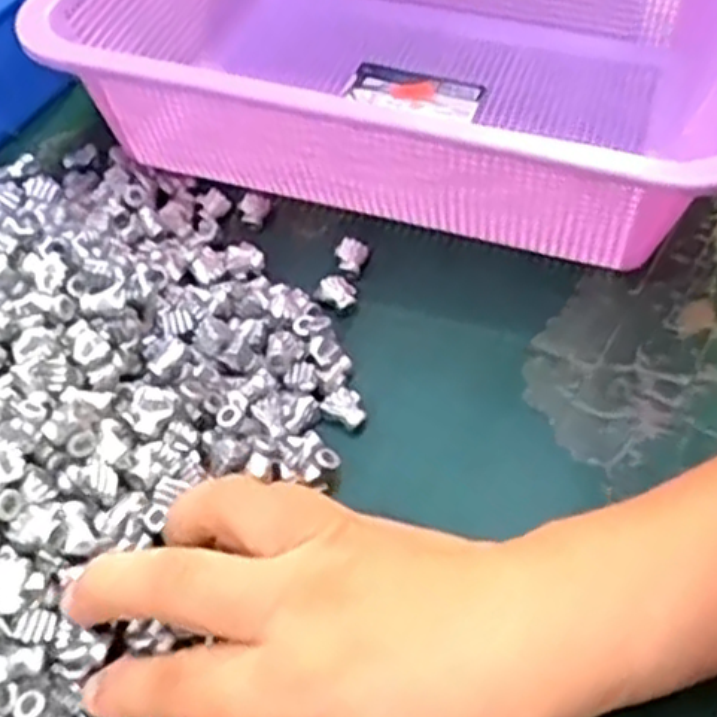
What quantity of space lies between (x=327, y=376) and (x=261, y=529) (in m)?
0.110

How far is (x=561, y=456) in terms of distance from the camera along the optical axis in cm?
36.5

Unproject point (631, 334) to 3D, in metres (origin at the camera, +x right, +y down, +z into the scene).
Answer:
(0.113, -0.010, 0.392)

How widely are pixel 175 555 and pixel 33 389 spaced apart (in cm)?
8.9

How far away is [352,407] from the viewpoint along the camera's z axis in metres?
0.369

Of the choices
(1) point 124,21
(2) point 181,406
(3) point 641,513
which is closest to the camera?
(3) point 641,513

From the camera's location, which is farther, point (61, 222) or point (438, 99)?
point (438, 99)

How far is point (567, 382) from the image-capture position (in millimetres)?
381

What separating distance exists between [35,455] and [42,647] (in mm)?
62

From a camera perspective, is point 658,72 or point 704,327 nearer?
point 704,327

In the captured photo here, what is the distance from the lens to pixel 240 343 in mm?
369

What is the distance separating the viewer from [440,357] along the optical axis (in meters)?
0.387

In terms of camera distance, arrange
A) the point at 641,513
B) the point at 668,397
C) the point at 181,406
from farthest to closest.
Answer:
the point at 668,397, the point at 181,406, the point at 641,513

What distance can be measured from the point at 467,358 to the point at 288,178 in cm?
11.1

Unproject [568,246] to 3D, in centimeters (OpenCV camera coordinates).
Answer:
(8.6, -4.6, 38.4)

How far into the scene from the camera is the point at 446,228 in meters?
0.402

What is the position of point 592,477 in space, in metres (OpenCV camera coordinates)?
(0.089, 0.045, 0.360)

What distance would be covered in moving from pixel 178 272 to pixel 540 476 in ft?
0.556

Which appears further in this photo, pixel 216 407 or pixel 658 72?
pixel 658 72

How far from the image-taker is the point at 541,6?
49.2 centimetres

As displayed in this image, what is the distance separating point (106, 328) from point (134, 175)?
4.72 inches

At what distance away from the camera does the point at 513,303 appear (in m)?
0.403

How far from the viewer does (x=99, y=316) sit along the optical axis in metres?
0.349
